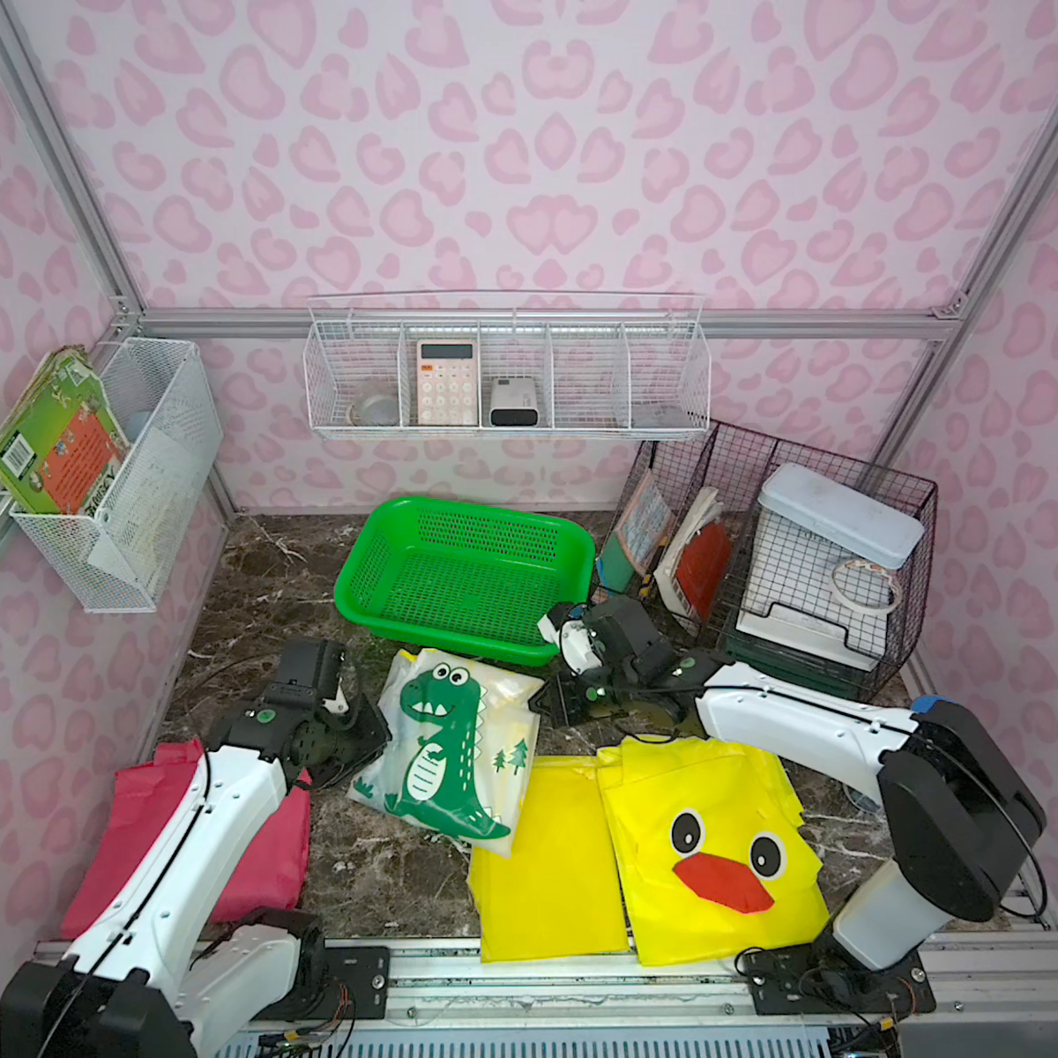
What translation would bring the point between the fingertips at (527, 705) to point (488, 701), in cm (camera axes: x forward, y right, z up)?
-1.3, -5.1, 0.8
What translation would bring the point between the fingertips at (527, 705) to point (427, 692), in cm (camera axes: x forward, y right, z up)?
0.5, -13.0, 1.6
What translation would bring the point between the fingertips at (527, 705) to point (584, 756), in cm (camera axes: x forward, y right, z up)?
6.7, 8.1, -8.5
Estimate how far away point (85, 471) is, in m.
0.776
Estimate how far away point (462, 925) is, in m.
0.793
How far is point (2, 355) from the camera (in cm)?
73.7
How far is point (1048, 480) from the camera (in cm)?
84.7
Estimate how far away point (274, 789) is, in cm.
54.0
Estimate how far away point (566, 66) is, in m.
0.761
